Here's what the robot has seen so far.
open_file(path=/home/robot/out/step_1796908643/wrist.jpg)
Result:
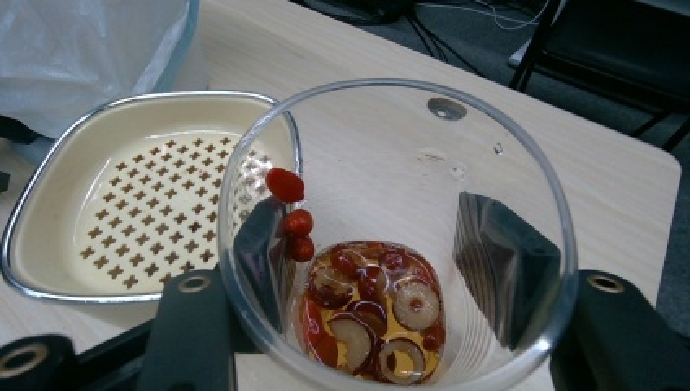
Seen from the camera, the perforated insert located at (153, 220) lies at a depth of 21 centimetres.
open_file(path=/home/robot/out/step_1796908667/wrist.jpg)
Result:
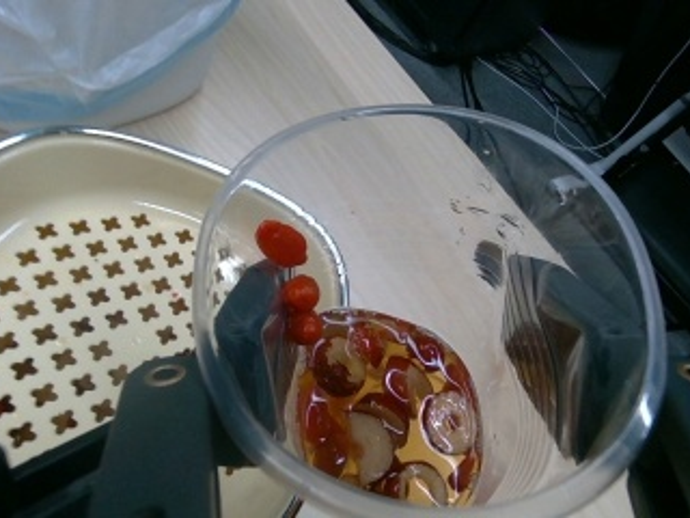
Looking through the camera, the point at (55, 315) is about 17 centimetres away.
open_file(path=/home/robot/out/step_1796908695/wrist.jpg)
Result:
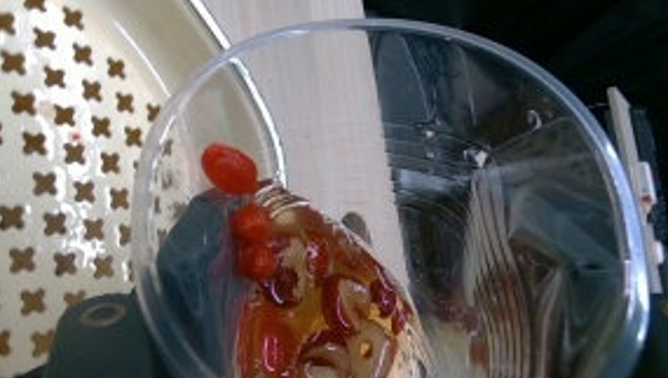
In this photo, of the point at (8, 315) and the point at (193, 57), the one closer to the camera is the point at (8, 315).
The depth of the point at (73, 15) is 15 centimetres.
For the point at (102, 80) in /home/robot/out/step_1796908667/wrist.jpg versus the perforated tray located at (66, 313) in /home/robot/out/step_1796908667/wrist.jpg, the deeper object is the point at (102, 80) in /home/robot/out/step_1796908667/wrist.jpg.
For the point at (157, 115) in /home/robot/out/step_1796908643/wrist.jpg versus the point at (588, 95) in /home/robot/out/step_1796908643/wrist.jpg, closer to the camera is the point at (157, 115) in /home/robot/out/step_1796908643/wrist.jpg.
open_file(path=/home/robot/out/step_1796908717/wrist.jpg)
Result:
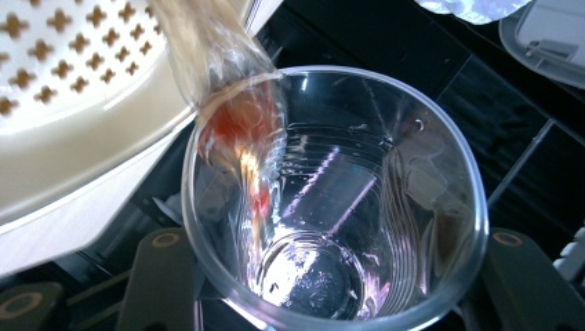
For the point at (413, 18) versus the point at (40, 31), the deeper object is the point at (413, 18).
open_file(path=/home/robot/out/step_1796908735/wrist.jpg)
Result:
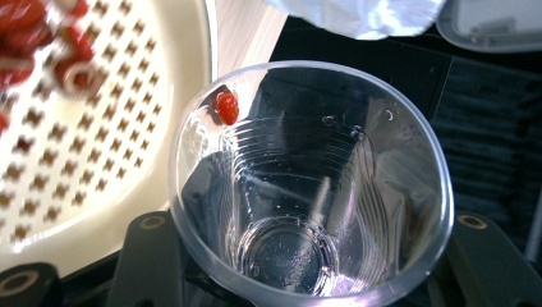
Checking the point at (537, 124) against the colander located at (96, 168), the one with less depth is the colander located at (96, 168).
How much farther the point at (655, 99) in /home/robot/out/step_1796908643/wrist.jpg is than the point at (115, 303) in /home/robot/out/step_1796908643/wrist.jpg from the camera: 72 centimetres.
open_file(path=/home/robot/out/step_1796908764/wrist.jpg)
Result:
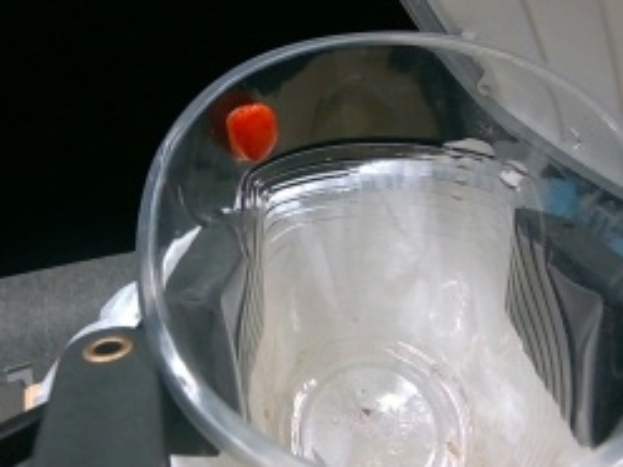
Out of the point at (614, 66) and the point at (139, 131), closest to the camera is the point at (614, 66).
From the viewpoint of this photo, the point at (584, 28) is 17 centimetres away.
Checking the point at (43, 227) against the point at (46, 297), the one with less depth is the point at (43, 227).
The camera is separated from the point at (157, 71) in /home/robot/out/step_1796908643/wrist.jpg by 32 centimetres.
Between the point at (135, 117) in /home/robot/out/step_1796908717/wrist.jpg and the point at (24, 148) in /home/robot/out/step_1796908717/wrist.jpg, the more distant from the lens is the point at (135, 117) in /home/robot/out/step_1796908717/wrist.jpg.
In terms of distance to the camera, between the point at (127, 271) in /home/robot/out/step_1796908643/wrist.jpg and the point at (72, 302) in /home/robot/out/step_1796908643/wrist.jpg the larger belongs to the point at (127, 271) in /home/robot/out/step_1796908643/wrist.jpg.
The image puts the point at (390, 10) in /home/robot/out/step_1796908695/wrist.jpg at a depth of 184 centimetres.
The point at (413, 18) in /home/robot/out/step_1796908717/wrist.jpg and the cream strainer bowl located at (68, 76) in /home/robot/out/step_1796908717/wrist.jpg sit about 170 centimetres from each other.
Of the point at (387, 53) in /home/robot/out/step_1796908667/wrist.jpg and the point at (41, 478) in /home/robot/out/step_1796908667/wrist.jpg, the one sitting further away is the point at (387, 53) in /home/robot/out/step_1796908667/wrist.jpg.
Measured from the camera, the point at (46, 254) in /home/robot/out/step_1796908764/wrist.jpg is 127 centimetres away.
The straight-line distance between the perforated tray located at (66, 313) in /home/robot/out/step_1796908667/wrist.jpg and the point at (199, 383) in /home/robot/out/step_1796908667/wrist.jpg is 13 centimetres.
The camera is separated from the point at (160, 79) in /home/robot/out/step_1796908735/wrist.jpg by 16 centimetres.
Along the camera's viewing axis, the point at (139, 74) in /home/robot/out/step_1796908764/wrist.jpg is 103 centimetres out.
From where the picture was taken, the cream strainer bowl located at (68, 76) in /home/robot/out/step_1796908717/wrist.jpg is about 11 centimetres away.
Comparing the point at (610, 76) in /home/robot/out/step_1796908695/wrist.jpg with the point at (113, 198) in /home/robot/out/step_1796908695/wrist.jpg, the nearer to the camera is the point at (113, 198) in /home/robot/out/step_1796908695/wrist.jpg.
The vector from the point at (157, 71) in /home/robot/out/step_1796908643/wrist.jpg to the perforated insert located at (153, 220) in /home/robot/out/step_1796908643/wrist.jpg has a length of 18 centimetres.
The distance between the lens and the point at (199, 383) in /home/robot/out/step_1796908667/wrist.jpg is 7 centimetres.
